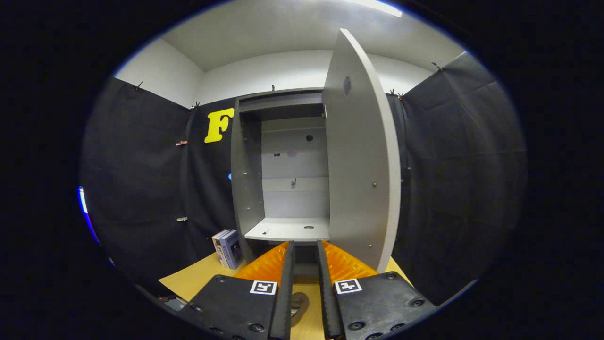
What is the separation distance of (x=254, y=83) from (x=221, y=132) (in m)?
0.60

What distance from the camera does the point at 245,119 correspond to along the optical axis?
1.981 ft

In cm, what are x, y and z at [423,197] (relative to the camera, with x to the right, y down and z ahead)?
(81.6, 16.9, 82.5)

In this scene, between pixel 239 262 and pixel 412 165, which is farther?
pixel 412 165

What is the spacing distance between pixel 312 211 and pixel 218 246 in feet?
1.76

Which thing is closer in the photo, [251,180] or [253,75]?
[251,180]

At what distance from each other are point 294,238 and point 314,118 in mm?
666

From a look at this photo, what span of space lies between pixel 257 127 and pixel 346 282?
80.9 cm

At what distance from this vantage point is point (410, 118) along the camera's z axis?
2.917 ft

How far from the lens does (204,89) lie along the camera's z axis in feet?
3.71

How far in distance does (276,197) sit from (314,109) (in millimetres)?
525

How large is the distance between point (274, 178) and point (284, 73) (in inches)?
42.78

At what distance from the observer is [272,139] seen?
78.6 cm

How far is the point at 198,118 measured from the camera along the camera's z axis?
3.381 ft

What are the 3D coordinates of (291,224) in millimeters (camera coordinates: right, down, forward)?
(-59, 246, 655)

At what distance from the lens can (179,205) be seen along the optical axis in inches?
34.85

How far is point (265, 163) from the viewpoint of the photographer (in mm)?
788

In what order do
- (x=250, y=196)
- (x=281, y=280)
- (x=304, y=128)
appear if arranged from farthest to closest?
(x=304, y=128) > (x=250, y=196) > (x=281, y=280)

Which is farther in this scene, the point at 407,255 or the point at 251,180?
the point at 407,255

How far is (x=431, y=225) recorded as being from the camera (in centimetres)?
72.4

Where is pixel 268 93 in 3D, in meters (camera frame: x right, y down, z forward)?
(-0.153, -0.392, 0.545)

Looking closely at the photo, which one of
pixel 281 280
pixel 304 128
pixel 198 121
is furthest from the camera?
pixel 198 121

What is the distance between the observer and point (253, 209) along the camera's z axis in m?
0.63
